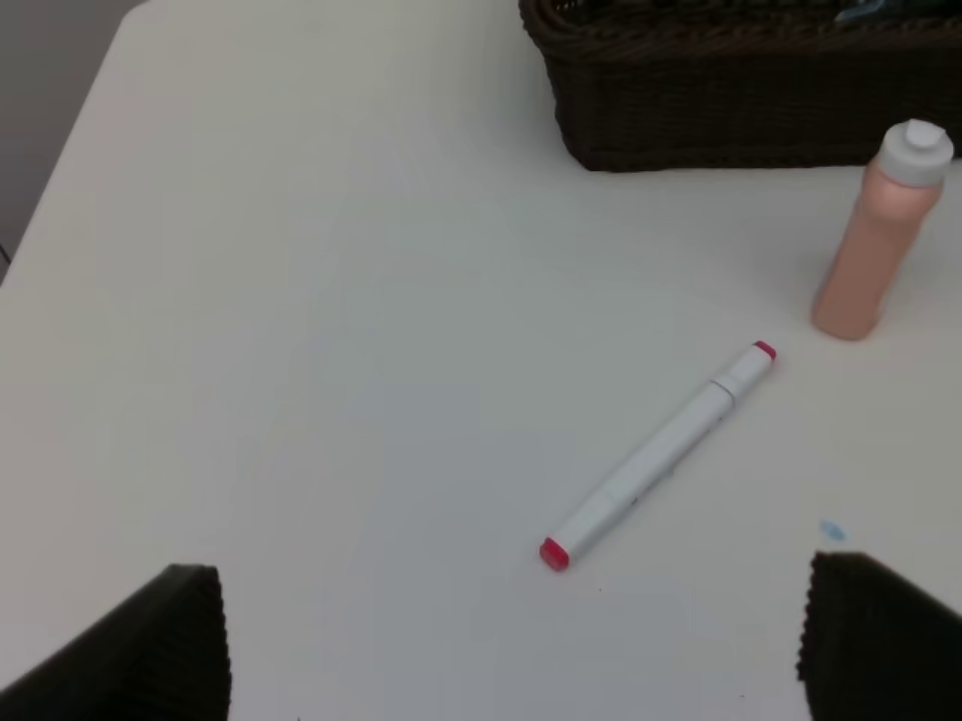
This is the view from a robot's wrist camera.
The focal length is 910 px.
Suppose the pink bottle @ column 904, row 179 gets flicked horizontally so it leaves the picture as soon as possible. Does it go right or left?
Right
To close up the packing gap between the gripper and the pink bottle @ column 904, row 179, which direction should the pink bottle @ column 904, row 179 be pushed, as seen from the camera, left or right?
Left
